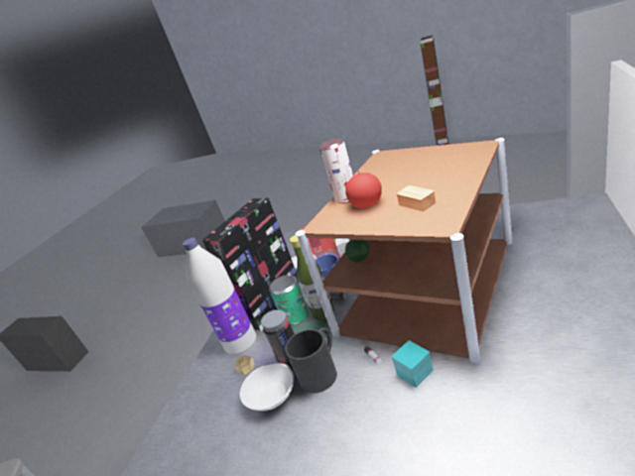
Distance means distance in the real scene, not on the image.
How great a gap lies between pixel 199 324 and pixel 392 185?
1.995 metres

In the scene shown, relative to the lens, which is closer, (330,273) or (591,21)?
(330,273)

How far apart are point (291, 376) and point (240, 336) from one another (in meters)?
0.200

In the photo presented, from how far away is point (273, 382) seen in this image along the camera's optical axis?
3.044 feet

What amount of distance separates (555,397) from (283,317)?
1.708 feet

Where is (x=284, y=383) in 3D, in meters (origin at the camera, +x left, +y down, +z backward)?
(0.072, 0.316, -0.914)

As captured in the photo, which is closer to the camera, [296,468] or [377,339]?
[296,468]

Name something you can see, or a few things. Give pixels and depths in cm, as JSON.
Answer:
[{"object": "jar", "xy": [278, 334], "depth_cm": 88.6}, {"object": "ball", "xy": [357, 250], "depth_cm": 93.4}, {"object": "nut", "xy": [244, 364], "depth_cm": 100.9}, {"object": "can", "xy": [289, 298], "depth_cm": 104.2}]

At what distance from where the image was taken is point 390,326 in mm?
960

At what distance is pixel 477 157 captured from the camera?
93.7 cm

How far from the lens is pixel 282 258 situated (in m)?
1.165

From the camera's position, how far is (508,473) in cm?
63.7

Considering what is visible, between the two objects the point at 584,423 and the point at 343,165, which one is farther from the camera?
the point at 343,165

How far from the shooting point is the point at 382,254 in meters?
0.969

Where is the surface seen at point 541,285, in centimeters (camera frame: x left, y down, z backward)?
(-50.8, 10.7, -95.3)

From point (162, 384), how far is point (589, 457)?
2069 millimetres

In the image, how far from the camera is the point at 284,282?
3.492ft

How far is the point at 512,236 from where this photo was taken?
1138 mm
